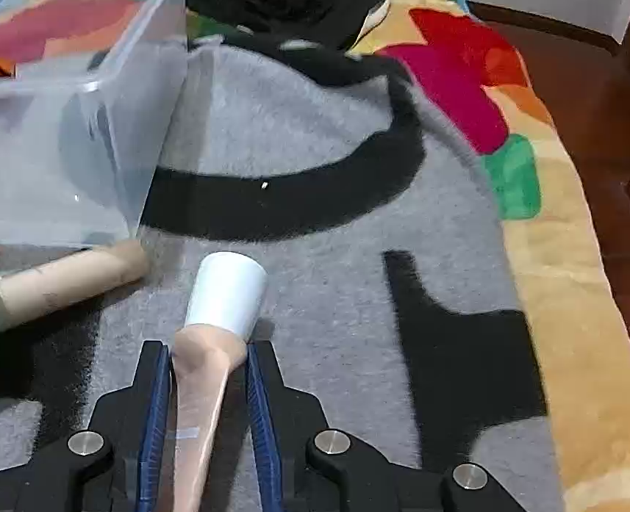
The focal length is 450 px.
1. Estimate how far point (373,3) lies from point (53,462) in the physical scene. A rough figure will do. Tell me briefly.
The distance of point (53,462) from point (373,3) is about 628 mm.
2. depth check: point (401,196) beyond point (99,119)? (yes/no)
yes
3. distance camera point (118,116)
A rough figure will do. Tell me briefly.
Point (118,116) is at a depth of 122 mm.
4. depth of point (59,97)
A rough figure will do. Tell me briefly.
In camera coordinates, point (59,97) has a depth of 103 mm.
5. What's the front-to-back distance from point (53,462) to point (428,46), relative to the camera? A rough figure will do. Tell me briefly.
Behind point (53,462), at a greater camera distance, sits point (428,46), by 440 mm.
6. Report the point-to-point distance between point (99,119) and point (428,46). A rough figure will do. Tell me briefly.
Going straight from point (99,119) to point (428,46) covers 489 mm.
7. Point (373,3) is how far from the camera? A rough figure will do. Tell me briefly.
Looking through the camera, point (373,3) is about 548 mm away.
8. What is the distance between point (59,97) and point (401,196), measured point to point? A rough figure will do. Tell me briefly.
The segment joining point (59,97) and point (401,196) has a length of 138 mm.
